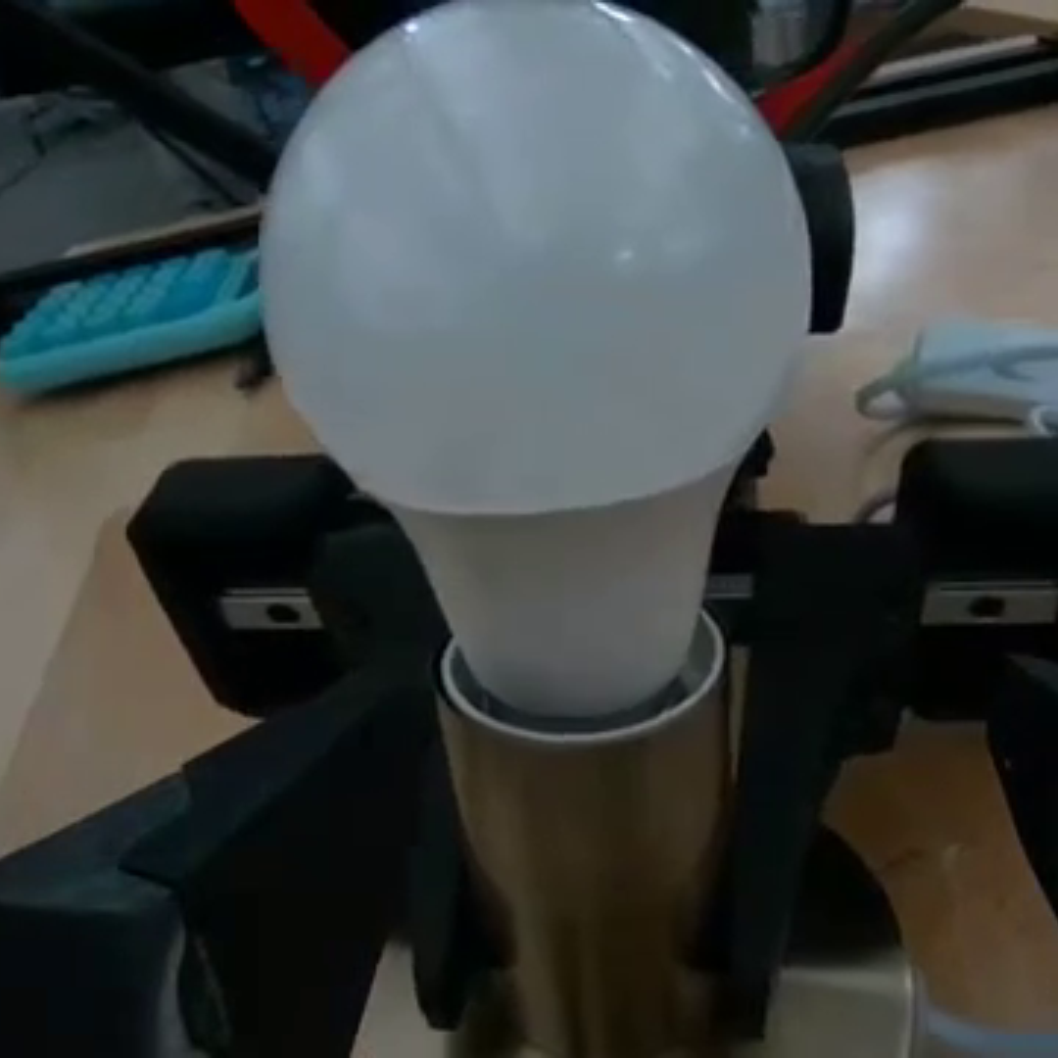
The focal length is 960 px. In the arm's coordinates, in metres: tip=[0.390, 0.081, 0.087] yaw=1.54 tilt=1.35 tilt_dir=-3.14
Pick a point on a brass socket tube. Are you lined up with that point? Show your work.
Brass socket tube: pixel (568, 853)
Going straight down, the gripper lands at: (711, 695)
Gap right in the picture ~ -0.021 m
Gap up in the picture ~ -0.005 m
Picture right, in the arm's axes = (cos(yaw), sin(yaw)) = (cos(1.54), sin(1.54)) = (0.031, 1.000)
Picture up, in the arm's axes = (-sin(yaw), cos(yaw)) = (-1.000, 0.031)
Move = gap right * picture right + gap up * picture up = -0.021 * (0.031, 1.000) + (-0.005) * (-1.000, 0.031) = (0.004, -0.021) m
Goal = tip + move = (0.390, 0.081) + (0.004, -0.021) = (0.394, 0.060) m
Length of the move = sqrt(0.004**2 + (-0.021)**2) = 0.021 m
Lined up (within 0.02 m)? 0.021 >= 0.02, so no
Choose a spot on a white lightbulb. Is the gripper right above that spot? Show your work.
White lightbulb: pixel (533, 283)
Going straight down, the gripper lands at: (711, 695)
Gap right in the picture ~ -0.009 m
Gap up in the picture ~ 0.001 m
Picture right, in the arm's axes = (cos(yaw), sin(yaw)) = (cos(1.54), sin(1.54)) = (0.031, 1.000)
Picture up, in the arm's axes = (-sin(yaw), cos(yaw)) = (-1.000, 0.031)
Move = gap right * picture right + gap up * picture up = -0.009 * (0.031, 1.000) + 0.001 * (-1.000, 0.031) = (-0.001, -0.009) m
Goal = tip + move = (0.390, 0.081) + (-0.001, -0.009) = (0.389, 0.072) m
Length of the move = sqrt((-0.001)**2 + (-0.009)**2) = 0.009 m
Lined up (within 0.02 m)? 0.009 < 0.02, so yes
